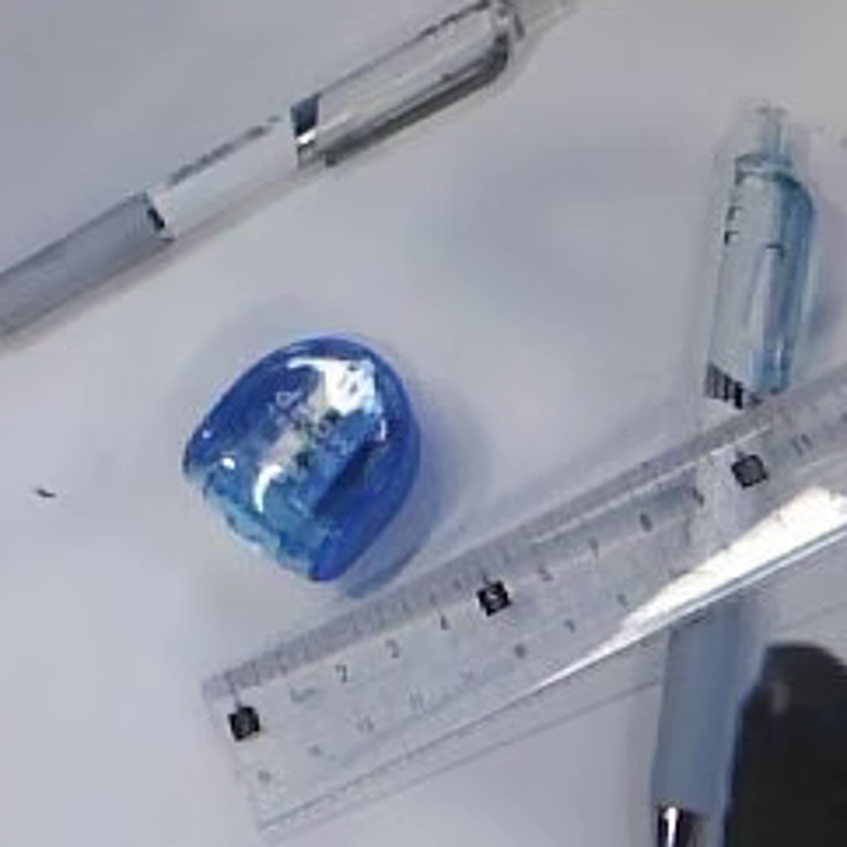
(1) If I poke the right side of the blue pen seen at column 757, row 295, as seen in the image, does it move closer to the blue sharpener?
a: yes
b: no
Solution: a
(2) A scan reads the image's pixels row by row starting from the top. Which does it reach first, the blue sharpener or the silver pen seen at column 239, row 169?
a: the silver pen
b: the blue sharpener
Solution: a
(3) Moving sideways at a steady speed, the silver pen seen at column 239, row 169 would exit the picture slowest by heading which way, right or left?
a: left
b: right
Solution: b
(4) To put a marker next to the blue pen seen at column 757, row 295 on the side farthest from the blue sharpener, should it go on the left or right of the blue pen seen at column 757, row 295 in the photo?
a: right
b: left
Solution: a
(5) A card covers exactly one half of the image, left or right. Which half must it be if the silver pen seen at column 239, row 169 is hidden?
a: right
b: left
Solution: b
